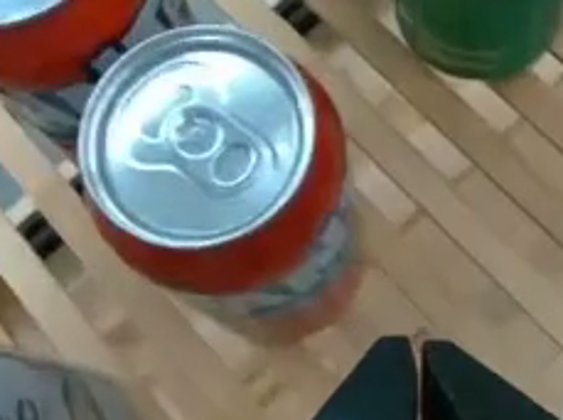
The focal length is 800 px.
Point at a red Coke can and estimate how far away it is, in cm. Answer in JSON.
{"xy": [215, 141], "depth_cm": 17.8}
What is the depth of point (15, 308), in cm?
30.9
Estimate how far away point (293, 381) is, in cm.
28.2
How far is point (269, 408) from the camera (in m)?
0.280
